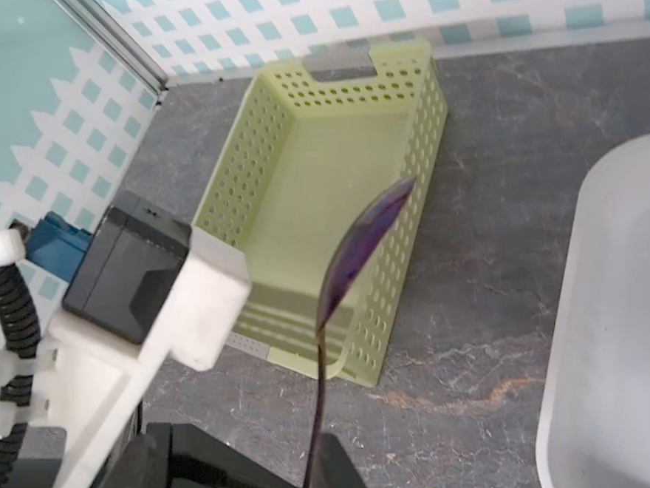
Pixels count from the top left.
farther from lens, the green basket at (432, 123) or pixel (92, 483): the green basket at (432, 123)
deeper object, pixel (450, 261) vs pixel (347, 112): pixel (347, 112)
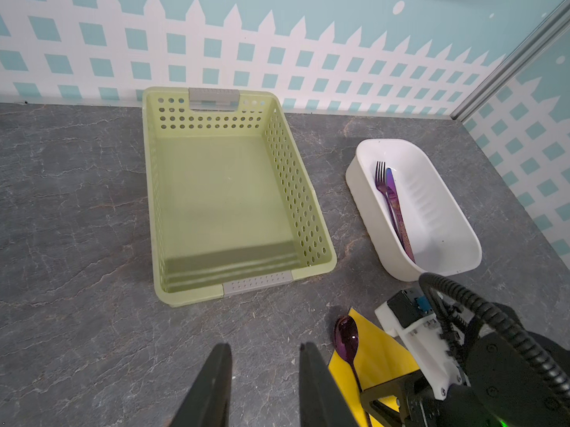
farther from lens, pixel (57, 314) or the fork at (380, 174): the fork at (380, 174)
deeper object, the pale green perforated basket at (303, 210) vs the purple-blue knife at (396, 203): the purple-blue knife
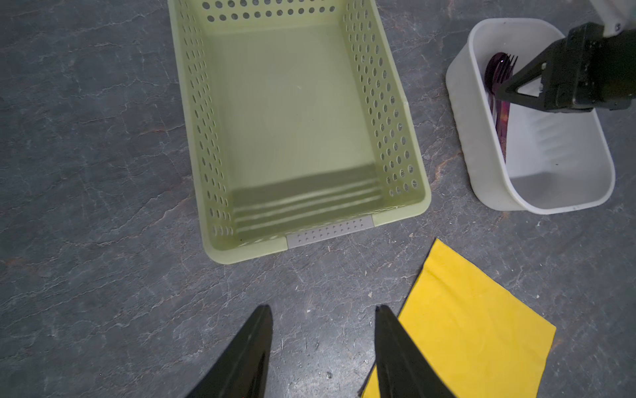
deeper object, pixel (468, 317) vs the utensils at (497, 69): the utensils at (497, 69)
